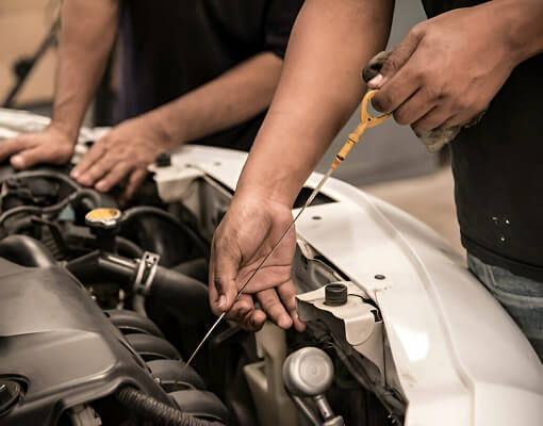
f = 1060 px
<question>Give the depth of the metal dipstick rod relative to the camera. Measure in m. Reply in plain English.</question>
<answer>About 1.24 m from the camera.</answer>
